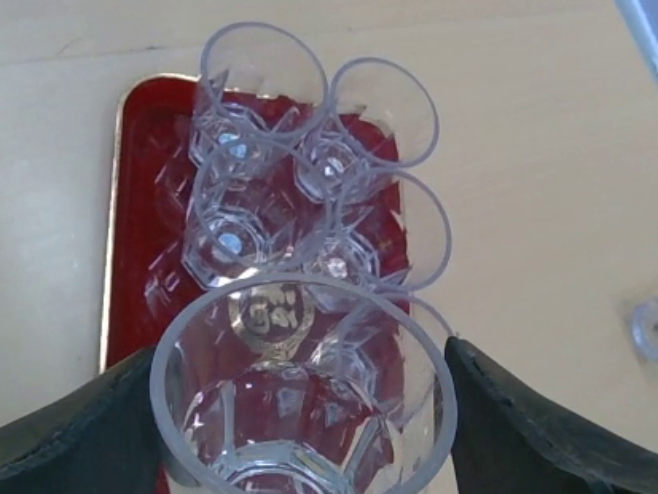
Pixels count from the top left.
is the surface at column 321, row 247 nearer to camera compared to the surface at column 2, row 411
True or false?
False.

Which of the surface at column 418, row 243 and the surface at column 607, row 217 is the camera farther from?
The surface at column 607, row 217.

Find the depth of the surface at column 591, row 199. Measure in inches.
Approx. 19.0 inches.

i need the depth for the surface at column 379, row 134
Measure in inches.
Approx. 15.1 inches.

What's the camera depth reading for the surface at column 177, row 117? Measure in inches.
Approx. 13.7 inches.

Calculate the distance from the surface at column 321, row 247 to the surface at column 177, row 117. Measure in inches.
Approx. 4.2 inches.

